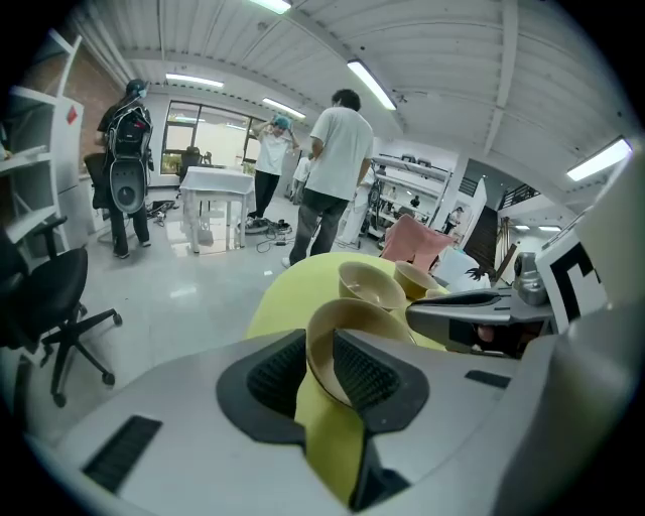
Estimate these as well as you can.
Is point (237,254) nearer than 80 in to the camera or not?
yes
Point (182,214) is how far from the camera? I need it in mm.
Around 1967 mm.
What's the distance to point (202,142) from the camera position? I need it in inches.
It's about 123.2 in away.
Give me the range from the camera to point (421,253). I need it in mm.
Estimated at 1440 mm.
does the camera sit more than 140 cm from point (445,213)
yes
